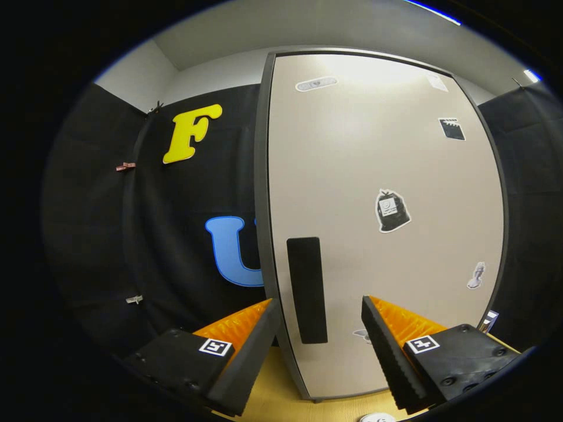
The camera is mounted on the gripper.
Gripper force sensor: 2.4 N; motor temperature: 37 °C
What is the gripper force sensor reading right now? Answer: The gripper force sensor reads 2.4 N.
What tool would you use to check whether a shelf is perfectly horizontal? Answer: A spirit level.
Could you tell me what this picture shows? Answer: A gripper faces a pale door with a dark handle and some stickers, next to dark cloth decorated with big colourful letters.
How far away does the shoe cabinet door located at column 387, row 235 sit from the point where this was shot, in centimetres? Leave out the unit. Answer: 18.0
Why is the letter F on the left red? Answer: It isn't red; it's yellow.
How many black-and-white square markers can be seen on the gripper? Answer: There are two square markers on the gripper.
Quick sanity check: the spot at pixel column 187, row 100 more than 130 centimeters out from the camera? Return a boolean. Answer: false
